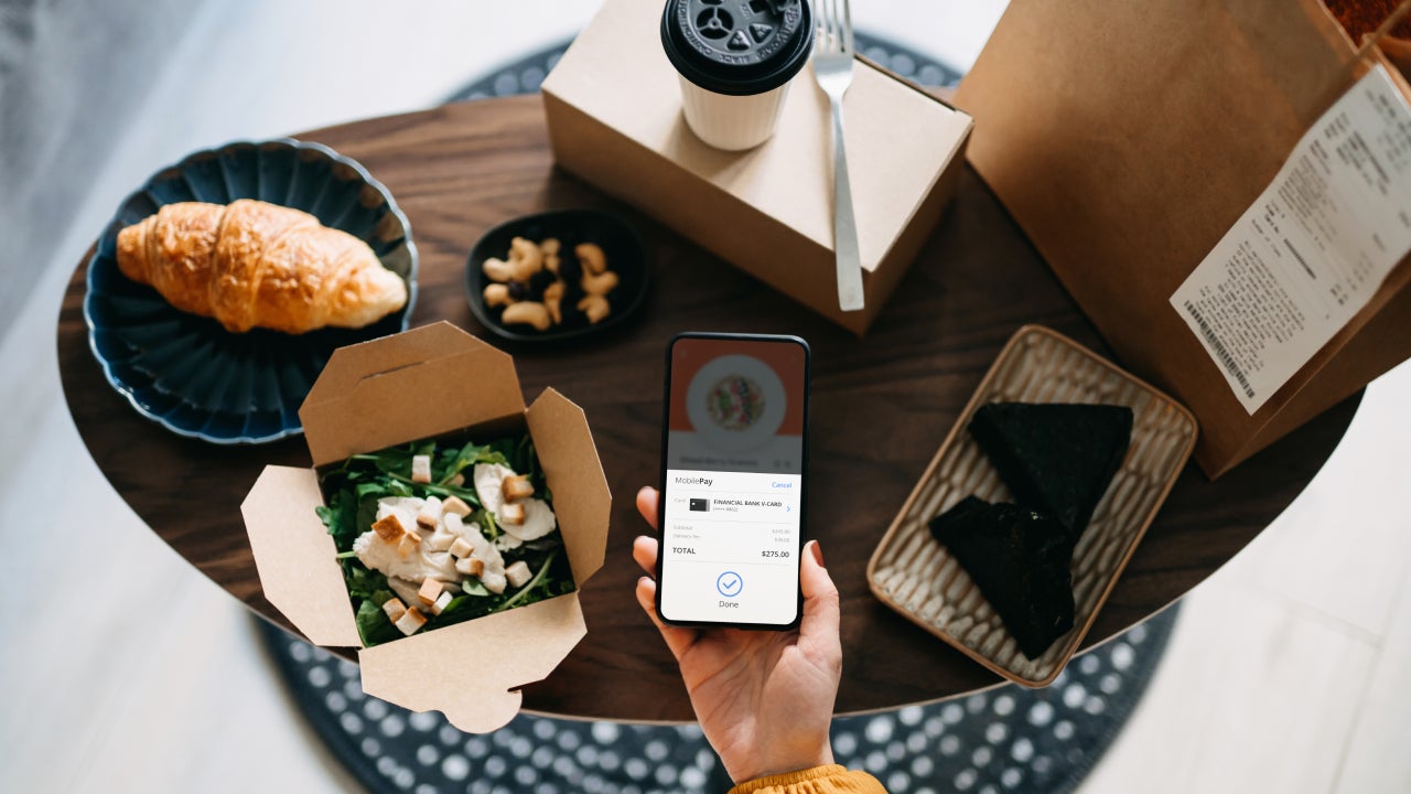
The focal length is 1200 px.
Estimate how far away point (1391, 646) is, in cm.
97.0
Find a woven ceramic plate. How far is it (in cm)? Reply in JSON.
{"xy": [972, 472], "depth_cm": 71.5}
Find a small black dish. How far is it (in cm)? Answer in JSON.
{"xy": [568, 237], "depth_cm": 77.1}
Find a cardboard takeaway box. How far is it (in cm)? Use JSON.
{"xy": [408, 412], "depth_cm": 67.7}
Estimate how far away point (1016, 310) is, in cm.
75.2
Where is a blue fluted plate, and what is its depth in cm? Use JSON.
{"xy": [216, 356], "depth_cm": 75.1}
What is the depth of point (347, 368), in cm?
64.5
